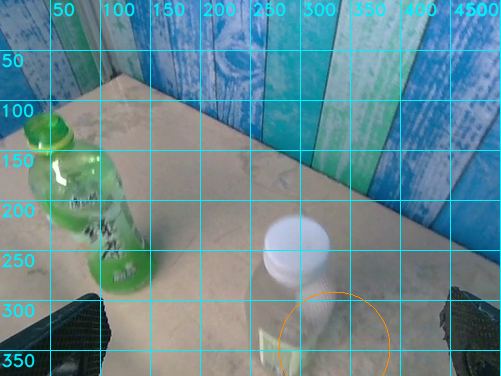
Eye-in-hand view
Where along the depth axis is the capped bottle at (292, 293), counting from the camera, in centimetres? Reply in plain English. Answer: The image puts the capped bottle at (292, 293) at a depth of 22.0 centimetres.
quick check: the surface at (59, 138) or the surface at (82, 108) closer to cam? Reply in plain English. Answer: Measured from the camera, the closer of the surface at (59, 138) and the surface at (82, 108) is the surface at (59, 138).
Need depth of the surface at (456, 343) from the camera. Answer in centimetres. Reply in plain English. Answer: From the lens, the surface at (456, 343) is about 8.6 centimetres away.
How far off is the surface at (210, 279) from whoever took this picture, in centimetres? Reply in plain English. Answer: The surface at (210, 279) lies at roughly 42.3 centimetres from the camera.
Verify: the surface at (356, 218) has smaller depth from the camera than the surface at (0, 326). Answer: No.
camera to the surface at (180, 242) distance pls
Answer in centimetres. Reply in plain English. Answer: The estimated depth of the surface at (180, 242) from the camera is 45.8 centimetres.
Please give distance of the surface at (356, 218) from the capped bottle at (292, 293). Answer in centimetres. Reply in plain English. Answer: The vector from the surface at (356, 218) to the capped bottle at (292, 293) has a length of 27.9 centimetres.
